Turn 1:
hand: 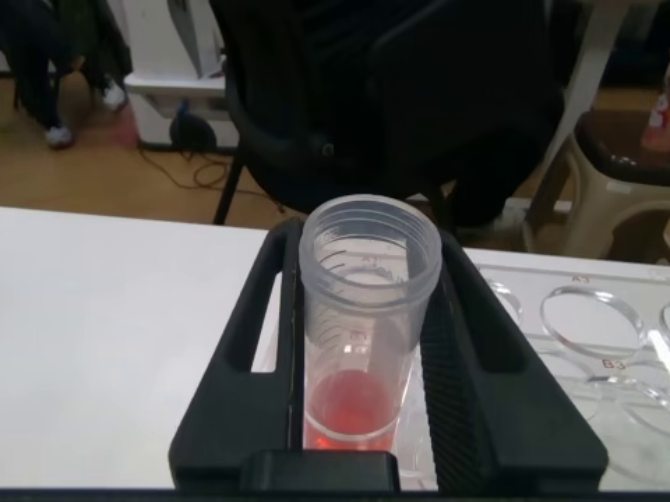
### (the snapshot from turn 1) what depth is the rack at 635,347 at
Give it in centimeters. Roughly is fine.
About 22 centimeters

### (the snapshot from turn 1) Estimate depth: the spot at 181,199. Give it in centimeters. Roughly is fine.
About 165 centimeters

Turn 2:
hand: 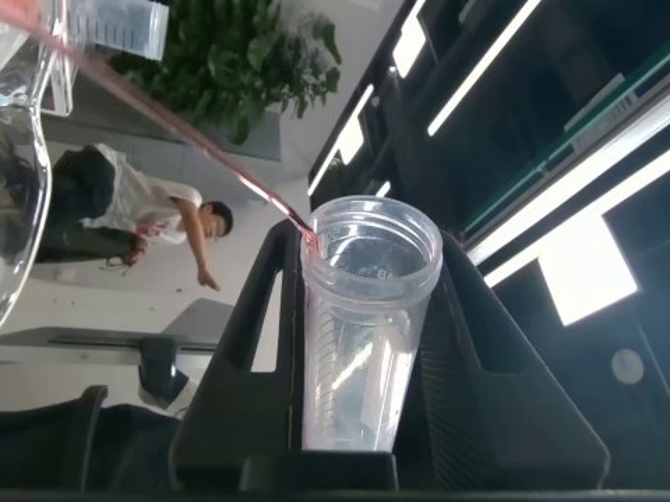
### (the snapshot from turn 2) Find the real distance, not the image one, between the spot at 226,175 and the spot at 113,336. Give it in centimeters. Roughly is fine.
About 196 centimeters

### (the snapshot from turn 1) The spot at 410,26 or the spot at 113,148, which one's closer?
The spot at 410,26

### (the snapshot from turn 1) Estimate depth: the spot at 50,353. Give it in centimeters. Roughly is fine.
About 22 centimeters

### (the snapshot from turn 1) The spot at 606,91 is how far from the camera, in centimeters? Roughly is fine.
About 239 centimeters

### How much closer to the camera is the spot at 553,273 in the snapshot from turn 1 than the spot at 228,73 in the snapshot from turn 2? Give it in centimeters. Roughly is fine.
243 centimeters

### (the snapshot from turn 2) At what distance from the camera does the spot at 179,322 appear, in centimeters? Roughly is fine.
About 181 centimeters

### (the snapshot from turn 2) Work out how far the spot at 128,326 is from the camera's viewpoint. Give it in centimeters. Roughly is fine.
About 173 centimeters

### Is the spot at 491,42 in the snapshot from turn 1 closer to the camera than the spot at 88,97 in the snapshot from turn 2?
Yes

